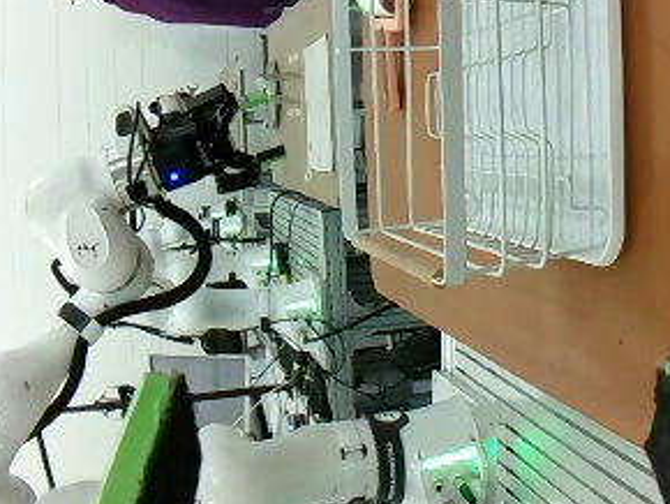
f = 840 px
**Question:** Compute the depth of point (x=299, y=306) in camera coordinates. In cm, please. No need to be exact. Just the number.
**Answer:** 251

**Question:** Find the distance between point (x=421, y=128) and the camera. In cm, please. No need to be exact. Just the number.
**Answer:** 108

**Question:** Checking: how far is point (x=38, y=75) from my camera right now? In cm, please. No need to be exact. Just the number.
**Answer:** 355

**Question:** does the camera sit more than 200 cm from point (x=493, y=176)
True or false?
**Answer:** False.

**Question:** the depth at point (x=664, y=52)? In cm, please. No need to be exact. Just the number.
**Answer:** 53

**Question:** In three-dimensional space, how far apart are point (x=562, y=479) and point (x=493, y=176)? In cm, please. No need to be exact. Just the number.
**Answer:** 36

